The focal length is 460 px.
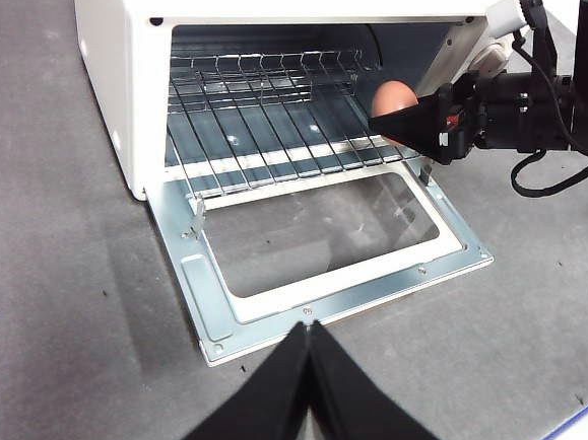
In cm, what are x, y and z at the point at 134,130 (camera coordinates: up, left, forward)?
(6.4, 11.2, 33.1)

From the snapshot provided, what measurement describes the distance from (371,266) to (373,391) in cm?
32.9

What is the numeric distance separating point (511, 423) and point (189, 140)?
387mm

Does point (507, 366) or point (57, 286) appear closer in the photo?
point (57, 286)

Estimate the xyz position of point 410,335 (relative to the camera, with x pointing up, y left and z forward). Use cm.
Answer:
(-10.6, -10.8, 42.1)

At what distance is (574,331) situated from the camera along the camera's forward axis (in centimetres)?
47.6

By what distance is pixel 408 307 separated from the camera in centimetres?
43.8

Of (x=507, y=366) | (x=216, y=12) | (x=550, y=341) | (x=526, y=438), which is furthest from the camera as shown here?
(x=550, y=341)

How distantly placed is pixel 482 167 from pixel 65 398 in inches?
20.54

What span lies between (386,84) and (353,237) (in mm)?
153

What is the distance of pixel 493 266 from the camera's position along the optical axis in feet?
1.636

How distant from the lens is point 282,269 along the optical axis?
0.425 m

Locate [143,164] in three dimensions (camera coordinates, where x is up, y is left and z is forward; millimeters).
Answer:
(43, 116, 360)

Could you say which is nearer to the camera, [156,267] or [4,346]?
[4,346]

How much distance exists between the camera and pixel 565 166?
0.647m

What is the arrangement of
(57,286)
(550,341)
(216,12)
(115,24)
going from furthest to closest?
(550,341)
(57,286)
(115,24)
(216,12)

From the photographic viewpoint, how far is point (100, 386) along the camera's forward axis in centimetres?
32.8

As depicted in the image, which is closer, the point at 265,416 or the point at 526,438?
the point at 265,416

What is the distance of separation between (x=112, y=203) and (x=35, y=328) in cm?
12.4

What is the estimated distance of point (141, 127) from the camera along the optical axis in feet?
1.073

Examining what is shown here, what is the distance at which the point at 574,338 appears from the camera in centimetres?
47.0

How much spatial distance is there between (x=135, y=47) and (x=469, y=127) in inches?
10.14

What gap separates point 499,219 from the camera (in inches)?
21.44
